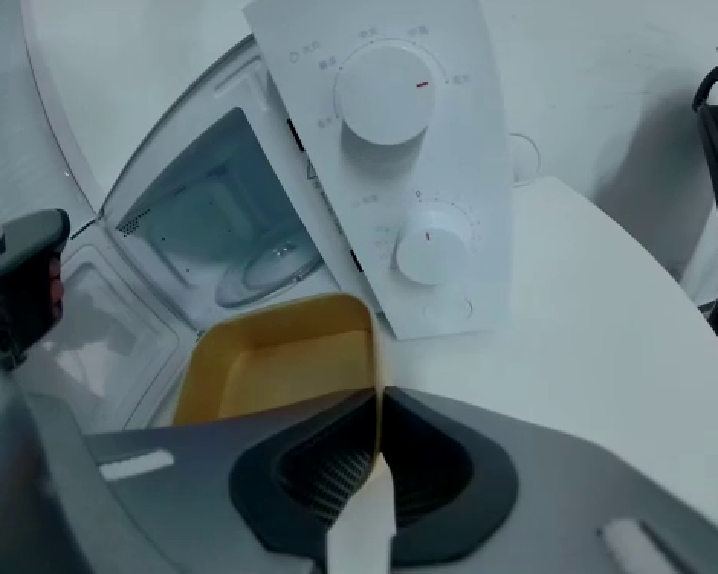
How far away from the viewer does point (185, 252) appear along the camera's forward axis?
1.159 feet

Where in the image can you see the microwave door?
[98,336]

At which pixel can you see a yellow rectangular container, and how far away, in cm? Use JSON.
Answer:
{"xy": [281, 370], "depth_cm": 16.2}

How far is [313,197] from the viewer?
0.528ft

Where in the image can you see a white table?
(614, 321)

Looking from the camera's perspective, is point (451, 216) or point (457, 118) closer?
point (457, 118)

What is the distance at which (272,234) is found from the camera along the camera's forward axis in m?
0.45

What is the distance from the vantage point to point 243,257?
0.42 meters

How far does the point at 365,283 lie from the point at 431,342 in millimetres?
81

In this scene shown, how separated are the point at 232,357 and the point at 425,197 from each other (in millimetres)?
184

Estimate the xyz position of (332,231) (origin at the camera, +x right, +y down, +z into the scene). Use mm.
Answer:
(-21, -44, 179)

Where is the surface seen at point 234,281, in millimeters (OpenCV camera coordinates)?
(-199, -8, 351)

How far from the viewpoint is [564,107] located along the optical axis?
9.99 inches

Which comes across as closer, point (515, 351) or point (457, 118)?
point (457, 118)

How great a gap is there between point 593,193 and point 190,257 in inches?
32.20

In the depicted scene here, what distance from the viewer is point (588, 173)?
0.31 m

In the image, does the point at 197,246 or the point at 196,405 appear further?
the point at 197,246

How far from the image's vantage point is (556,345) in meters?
0.15

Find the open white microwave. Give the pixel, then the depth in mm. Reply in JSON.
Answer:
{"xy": [225, 222], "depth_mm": 431}

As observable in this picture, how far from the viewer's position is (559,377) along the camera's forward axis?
12.9 cm

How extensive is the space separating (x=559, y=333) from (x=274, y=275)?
33.2 cm
